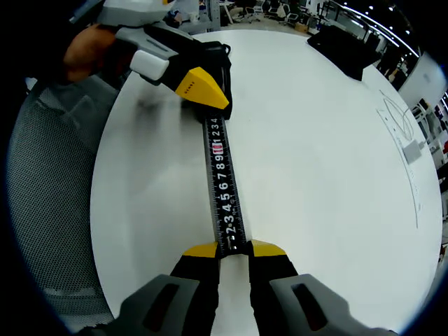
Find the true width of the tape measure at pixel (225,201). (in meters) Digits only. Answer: 0.023
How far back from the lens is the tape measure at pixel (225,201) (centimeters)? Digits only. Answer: 12.1
